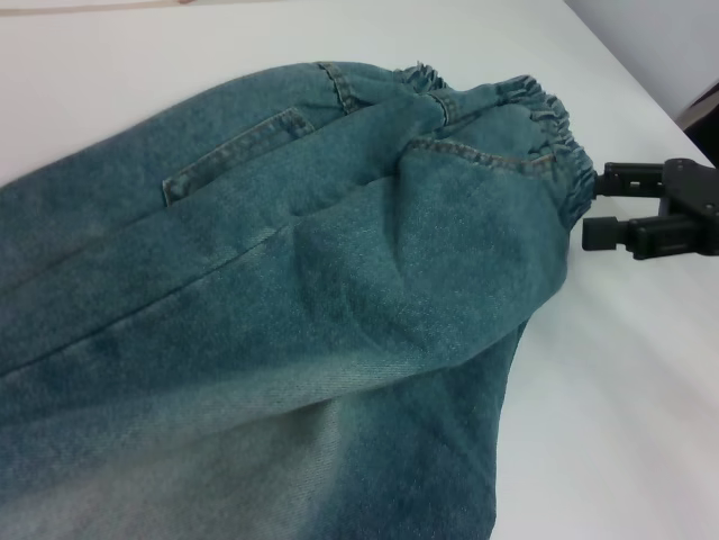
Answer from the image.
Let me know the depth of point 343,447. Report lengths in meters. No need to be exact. 0.27
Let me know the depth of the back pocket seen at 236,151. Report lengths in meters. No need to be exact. 0.33
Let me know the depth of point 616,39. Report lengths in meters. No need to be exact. 0.70
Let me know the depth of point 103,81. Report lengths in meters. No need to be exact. 0.32
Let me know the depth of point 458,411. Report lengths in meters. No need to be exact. 0.31
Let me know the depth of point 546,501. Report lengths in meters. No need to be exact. 0.32
